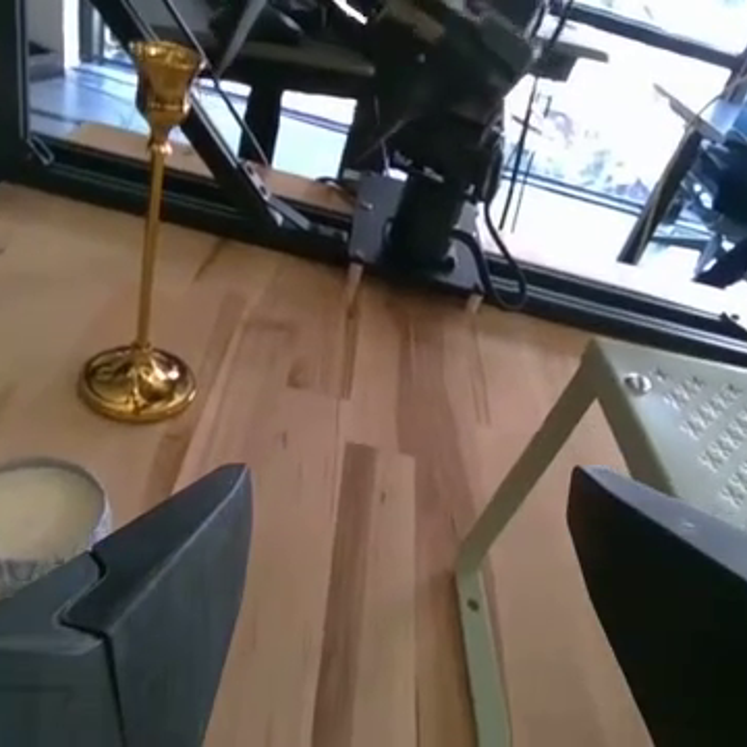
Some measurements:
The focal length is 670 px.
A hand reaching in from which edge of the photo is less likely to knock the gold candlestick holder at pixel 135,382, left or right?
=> right
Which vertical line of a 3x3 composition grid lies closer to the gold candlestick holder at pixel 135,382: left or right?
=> left
